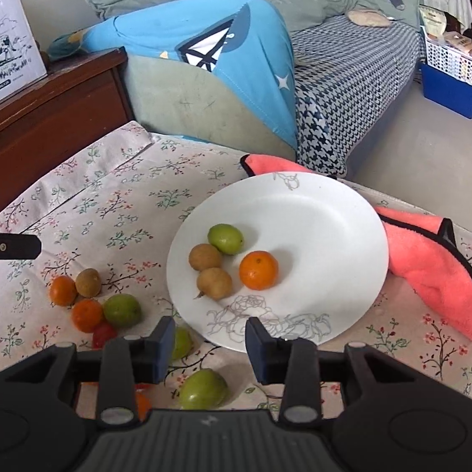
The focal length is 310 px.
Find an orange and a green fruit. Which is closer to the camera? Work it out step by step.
Orange: pixel (258, 269), depth ≈ 24.8 cm
Green fruit: pixel (226, 239), depth ≈ 28.1 cm
Depths: 24.8 < 28.1
Answer: orange
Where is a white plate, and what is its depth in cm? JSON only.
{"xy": [318, 220], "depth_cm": 29.2}
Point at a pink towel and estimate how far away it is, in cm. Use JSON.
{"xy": [439, 271], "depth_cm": 20.6}
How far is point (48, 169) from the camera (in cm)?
45.5
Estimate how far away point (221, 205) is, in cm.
33.5
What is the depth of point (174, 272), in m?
0.292
